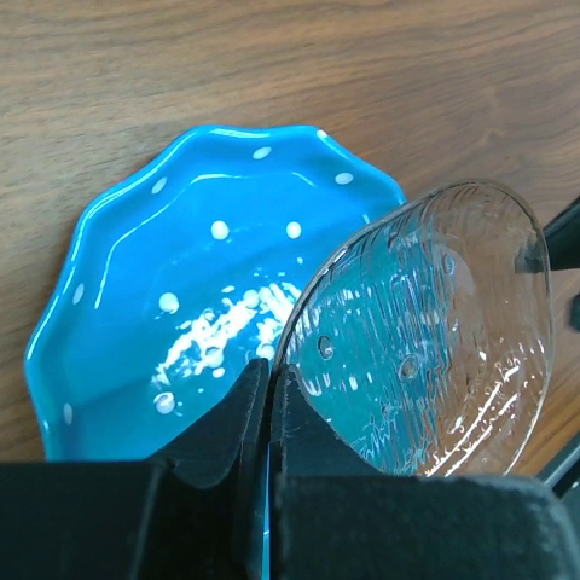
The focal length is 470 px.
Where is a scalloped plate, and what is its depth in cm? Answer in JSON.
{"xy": [191, 259], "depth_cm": 18.9}
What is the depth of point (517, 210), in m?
0.189
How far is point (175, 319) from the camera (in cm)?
18.7
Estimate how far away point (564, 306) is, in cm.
37.1
